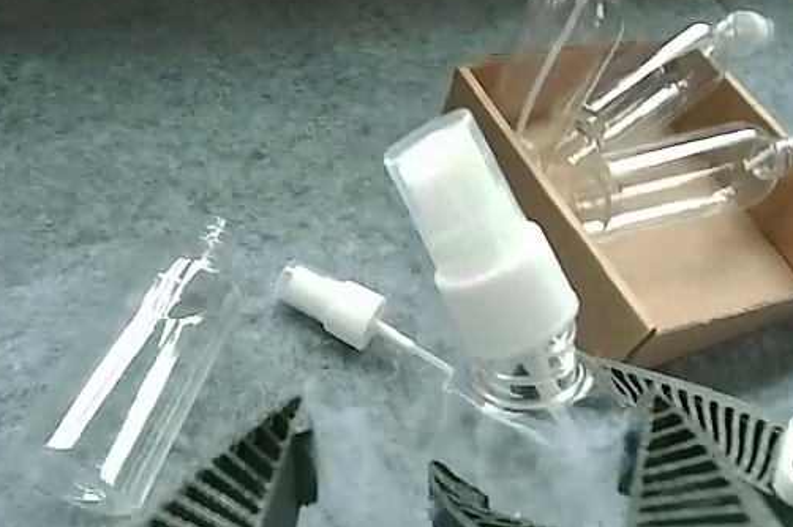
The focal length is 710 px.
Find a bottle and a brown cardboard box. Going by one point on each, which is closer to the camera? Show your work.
Bottle: at (711, 171), depth ≈ 38.0 cm
Brown cardboard box: at (665, 291), depth ≈ 33.2 cm
Depths: 33.2 < 38.0
Closer: brown cardboard box
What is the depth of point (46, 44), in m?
0.343
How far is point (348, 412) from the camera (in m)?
0.267
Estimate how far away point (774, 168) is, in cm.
35.7
